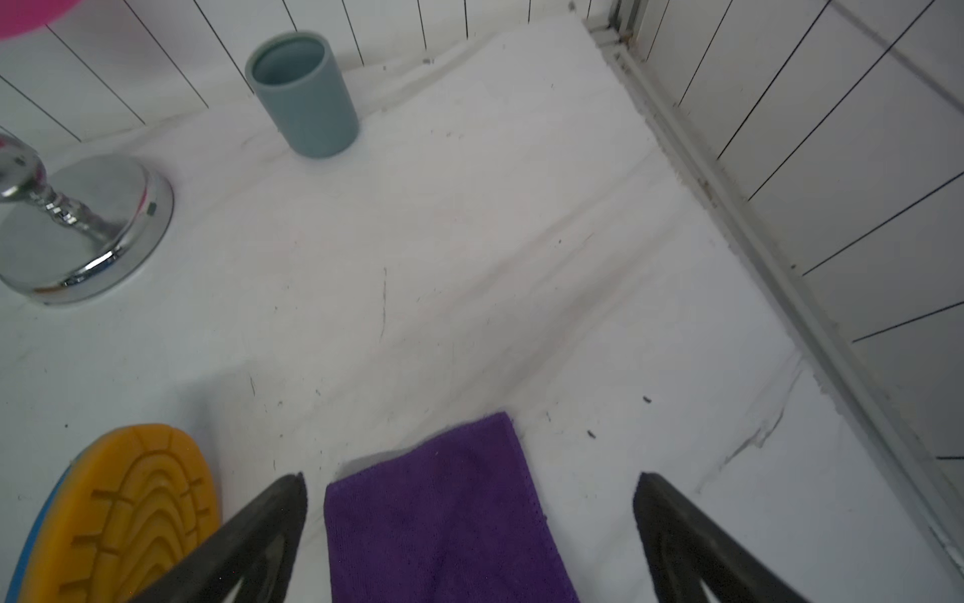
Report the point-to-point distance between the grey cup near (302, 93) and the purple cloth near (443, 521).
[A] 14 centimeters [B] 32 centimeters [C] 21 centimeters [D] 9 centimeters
B
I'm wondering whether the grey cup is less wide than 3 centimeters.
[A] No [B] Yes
A
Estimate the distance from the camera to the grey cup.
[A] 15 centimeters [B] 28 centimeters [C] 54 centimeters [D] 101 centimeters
B
